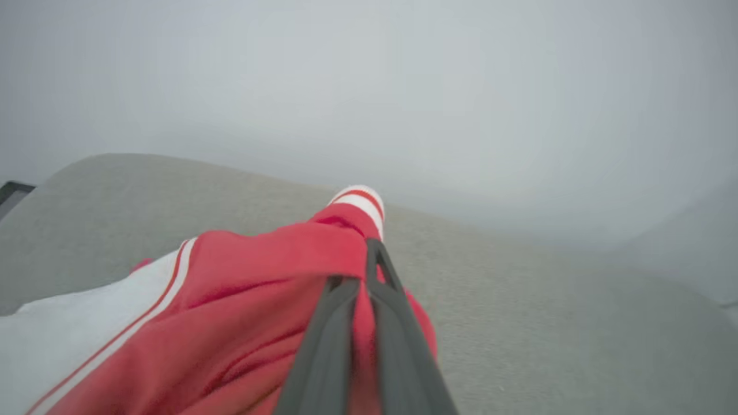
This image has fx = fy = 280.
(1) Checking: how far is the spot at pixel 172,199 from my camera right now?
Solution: 10.9 in
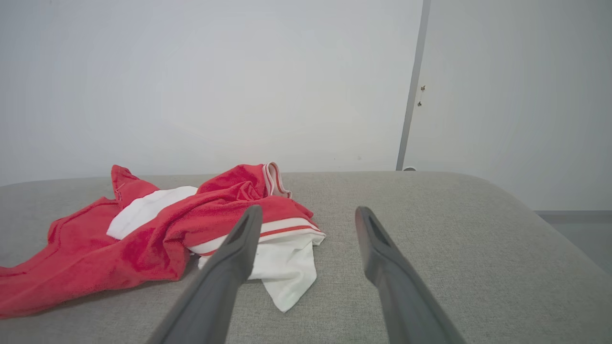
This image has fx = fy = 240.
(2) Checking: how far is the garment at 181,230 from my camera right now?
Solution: 8.5 in
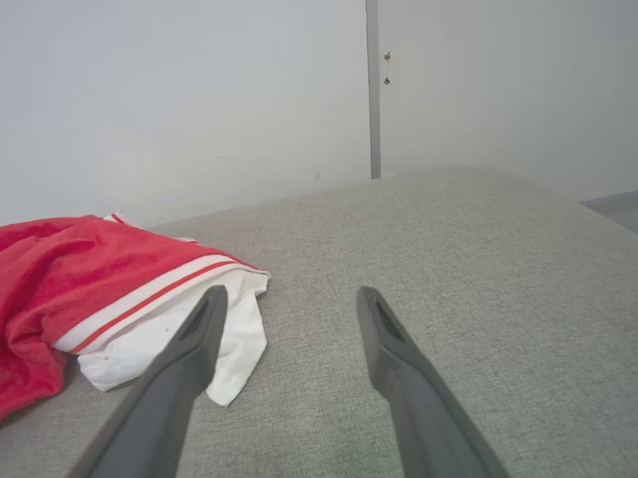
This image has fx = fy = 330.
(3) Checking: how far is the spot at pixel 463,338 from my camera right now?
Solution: 8.3 in
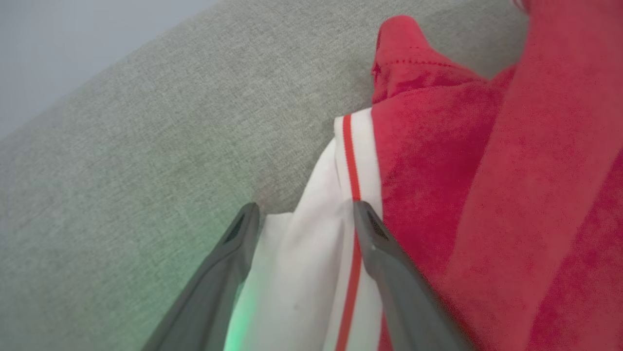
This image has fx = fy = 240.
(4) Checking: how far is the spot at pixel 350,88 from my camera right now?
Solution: 5.5 in
